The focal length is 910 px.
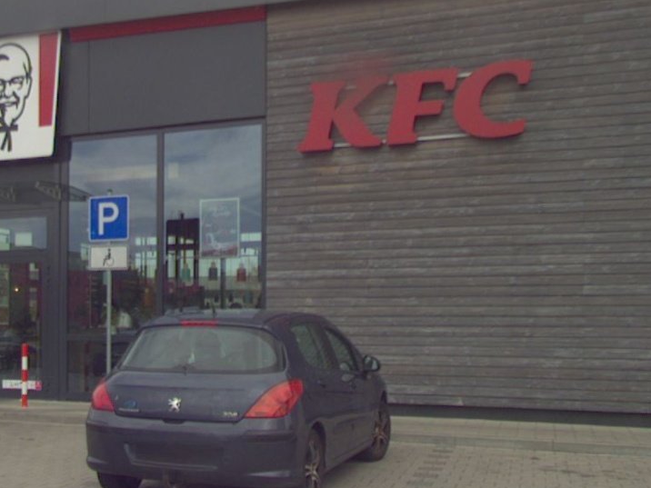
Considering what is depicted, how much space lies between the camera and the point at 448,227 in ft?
40.9

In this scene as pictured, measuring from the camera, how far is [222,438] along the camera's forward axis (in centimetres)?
630

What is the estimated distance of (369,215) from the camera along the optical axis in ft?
41.6

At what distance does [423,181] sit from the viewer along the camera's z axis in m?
12.6

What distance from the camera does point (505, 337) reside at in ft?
40.1

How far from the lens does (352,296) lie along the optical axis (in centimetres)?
1267

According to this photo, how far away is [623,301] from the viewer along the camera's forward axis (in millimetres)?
11989

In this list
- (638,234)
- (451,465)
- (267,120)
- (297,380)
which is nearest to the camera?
(297,380)

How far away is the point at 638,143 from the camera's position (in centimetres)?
1214

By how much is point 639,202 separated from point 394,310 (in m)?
3.12

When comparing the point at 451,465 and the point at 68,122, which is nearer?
the point at 451,465

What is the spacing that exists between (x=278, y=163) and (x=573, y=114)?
3.70 meters

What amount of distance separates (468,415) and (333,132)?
4062mm

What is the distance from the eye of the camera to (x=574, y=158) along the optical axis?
12.2 meters

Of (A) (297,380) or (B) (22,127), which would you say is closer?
(A) (297,380)

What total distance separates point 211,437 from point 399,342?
21.0 feet

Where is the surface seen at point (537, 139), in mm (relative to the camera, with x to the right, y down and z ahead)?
(2541, -1239, 12341)

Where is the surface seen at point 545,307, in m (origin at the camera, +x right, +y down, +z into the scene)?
(2.64, 0.79, 12.16)

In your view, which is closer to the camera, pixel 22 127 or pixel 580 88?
pixel 580 88

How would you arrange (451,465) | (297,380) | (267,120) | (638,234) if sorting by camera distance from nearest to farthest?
(297,380) → (451,465) → (638,234) → (267,120)

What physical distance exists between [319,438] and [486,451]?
443cm

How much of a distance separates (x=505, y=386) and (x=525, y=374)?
270 mm

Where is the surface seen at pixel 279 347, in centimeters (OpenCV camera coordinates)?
(-33, 72, 651)
